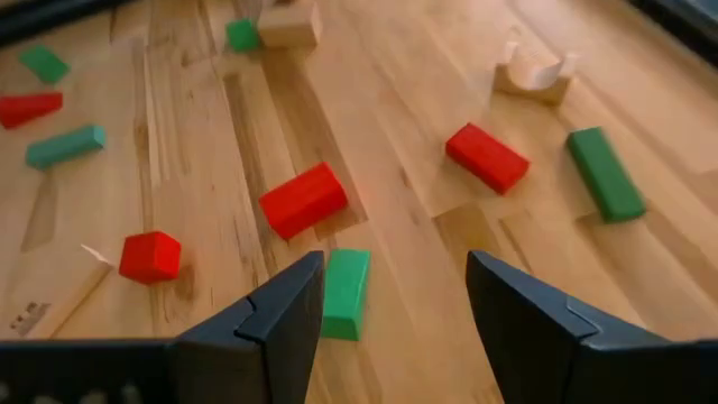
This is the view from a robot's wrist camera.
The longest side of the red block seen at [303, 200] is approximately 6.0 cm.
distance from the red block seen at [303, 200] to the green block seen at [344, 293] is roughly 7.7 cm
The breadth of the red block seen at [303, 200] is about 3.9 cm.
